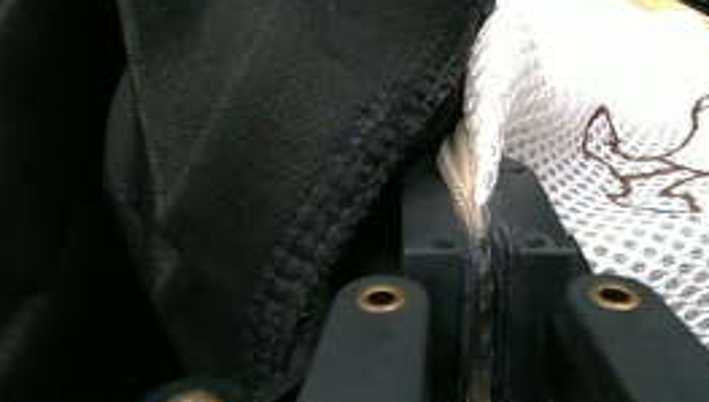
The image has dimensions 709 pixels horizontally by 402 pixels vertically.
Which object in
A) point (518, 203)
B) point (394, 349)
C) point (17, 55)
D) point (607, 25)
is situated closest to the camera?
point (394, 349)

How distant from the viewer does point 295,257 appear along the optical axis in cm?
10.2

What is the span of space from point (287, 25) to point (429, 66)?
0.029 m

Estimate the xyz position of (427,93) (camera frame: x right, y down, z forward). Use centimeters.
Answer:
(1.3, -1.9, 10.4)

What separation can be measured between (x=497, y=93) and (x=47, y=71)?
10.1 cm

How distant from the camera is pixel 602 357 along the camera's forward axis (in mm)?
61

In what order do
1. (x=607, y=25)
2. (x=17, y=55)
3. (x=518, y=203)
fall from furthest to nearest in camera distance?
(x=607, y=25) > (x=17, y=55) > (x=518, y=203)

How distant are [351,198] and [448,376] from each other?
3.3 centimetres

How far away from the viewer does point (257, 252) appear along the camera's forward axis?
0.109 metres

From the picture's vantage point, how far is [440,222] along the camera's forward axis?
87 millimetres

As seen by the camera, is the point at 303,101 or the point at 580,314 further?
the point at 303,101

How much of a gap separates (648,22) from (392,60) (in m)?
0.368

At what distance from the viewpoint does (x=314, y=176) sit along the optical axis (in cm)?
10.3

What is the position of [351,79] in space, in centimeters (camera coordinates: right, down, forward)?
(0.0, -2.2, 10.7)

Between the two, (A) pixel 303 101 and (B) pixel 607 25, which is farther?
(B) pixel 607 25

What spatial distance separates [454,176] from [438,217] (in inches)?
0.60

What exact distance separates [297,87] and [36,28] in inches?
2.56

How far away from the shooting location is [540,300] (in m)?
0.078

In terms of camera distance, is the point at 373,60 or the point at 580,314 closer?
the point at 580,314

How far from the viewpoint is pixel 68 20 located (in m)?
0.141

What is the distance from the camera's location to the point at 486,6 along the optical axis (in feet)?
0.362

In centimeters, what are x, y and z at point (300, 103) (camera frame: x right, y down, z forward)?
(-0.9, -1.8, 10.7)

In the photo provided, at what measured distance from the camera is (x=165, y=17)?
0.139 m
